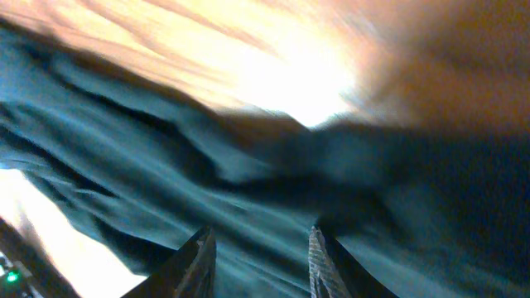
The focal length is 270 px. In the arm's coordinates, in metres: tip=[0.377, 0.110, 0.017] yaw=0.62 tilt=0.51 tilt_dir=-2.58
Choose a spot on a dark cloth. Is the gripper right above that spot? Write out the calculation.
Dark cloth: at (147, 175)
Spot straight below the gripper: (291, 209)
Offset right in the image ≈ -0.093 m
Offset up in the image ≈ -0.008 m (as if seen from straight overhead; perspective puts the point's pixel above the landing spot)
Image right, in the arm's axes = (cos(yaw), sin(yaw)) = (cos(0.62), sin(0.62)) = (0.814, 0.581)
Image up, in the arm's axes = (-sin(yaw), cos(yaw)) = (-0.581, 0.814)
Move = offset right * image right + offset up * image up = -0.093 * (0.814, 0.581) + (-0.008) * (-0.581, 0.814) = (-0.071, -0.061) m
Goal = tip + move = (0.377, 0.110) + (-0.071, -0.061) = (0.306, 0.049) m
Length of the move = sqrt((-0.071)^2 + (-0.061)^2) = 0.094 m
Lined up (within 0.02 m)? 0.094 >= 0.02, so no
